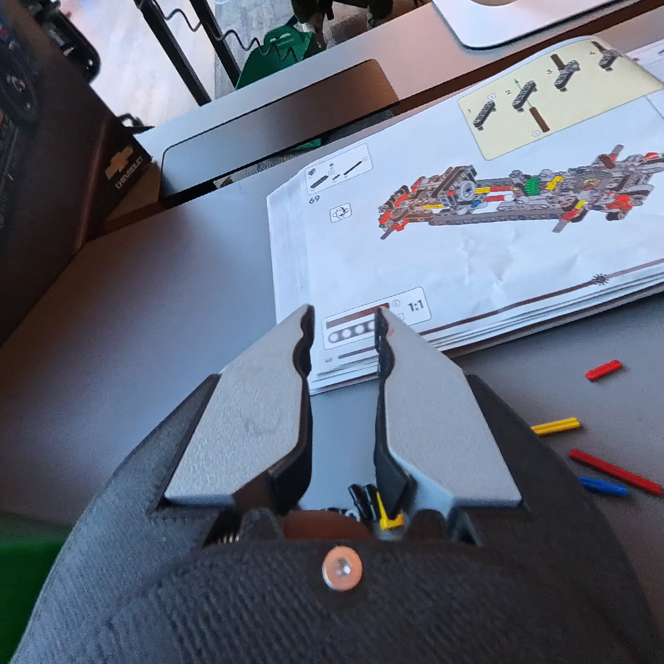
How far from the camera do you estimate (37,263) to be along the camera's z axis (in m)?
0.320

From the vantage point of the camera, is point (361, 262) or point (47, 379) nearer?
point (361, 262)

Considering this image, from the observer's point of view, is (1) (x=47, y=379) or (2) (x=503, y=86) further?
(1) (x=47, y=379)

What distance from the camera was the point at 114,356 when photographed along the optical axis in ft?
0.853

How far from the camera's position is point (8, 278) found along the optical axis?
30.5 centimetres

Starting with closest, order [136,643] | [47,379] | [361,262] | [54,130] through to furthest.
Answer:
[136,643] → [361,262] → [47,379] → [54,130]

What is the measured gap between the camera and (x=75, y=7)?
3.780 m

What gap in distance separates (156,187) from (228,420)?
0.367 m

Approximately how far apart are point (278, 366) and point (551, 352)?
0.143 meters

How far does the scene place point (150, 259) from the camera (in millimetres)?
304

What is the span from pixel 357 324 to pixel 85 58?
2341 millimetres

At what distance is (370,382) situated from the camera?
0.185 meters

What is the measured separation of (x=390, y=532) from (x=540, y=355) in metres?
0.114

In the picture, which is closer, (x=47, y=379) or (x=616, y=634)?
(x=616, y=634)

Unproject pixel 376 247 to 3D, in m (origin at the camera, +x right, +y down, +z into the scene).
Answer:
(0.031, -0.056, 0.218)

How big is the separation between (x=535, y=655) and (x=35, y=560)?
0.610 feet

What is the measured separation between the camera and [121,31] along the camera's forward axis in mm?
3288

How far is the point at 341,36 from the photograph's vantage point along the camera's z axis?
76.34 inches

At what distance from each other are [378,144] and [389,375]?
0.767ft

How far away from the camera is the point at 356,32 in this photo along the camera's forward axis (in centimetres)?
191.9

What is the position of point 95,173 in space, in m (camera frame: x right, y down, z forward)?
(-0.233, -0.158, 0.344)

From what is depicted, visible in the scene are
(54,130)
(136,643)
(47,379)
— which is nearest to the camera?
(136,643)

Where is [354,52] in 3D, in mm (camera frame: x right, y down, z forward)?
(28, -306, 368)
